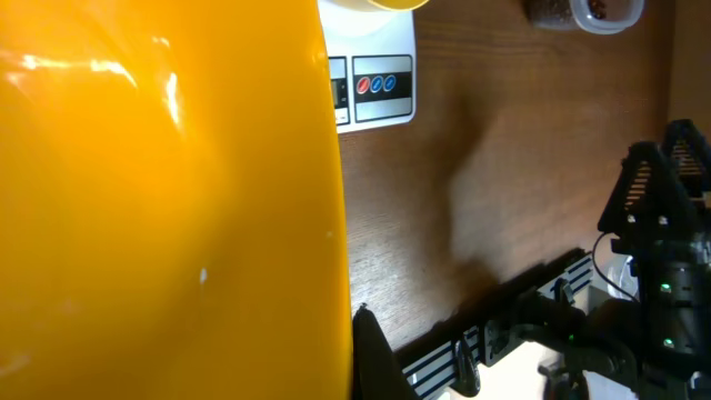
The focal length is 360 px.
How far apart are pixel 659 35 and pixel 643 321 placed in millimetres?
621

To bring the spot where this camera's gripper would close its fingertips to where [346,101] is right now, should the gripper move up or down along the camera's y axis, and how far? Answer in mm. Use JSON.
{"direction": "up", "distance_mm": 118}

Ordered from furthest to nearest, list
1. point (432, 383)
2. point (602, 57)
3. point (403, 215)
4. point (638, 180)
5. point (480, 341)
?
point (602, 57)
point (480, 341)
point (432, 383)
point (403, 215)
point (638, 180)

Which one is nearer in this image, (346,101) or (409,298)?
(346,101)

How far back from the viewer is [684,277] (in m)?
0.309

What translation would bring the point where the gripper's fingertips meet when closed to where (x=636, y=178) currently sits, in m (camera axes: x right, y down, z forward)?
(0.236, -0.052, 0.204)

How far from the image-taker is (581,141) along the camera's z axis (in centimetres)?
57.3

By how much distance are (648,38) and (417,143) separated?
598 mm

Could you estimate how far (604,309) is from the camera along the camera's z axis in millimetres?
410

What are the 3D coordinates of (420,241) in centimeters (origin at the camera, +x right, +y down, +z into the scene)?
(7.2, 4.6, 40.5)

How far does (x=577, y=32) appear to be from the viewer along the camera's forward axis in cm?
52.6

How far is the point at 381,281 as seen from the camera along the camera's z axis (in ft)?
1.252

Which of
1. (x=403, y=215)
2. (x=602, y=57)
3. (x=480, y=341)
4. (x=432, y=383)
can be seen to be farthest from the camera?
(x=602, y=57)

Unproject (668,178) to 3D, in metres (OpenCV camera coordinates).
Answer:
(0.247, -0.018, 0.283)

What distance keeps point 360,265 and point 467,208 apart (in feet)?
0.534

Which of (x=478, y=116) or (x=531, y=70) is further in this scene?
(x=531, y=70)

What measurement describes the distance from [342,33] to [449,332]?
1.182 feet

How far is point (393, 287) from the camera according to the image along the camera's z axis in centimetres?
39.3

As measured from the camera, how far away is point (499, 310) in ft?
1.560

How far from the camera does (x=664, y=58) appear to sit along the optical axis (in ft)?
2.333

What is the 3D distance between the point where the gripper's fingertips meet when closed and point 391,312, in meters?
0.317

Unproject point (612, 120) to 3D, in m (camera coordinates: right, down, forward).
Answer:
(0.448, -0.140, 0.624)

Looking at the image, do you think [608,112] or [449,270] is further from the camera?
[608,112]

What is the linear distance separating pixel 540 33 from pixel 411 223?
32.1cm

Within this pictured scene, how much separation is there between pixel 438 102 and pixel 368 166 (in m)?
0.113

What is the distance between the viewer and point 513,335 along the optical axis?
0.484 meters
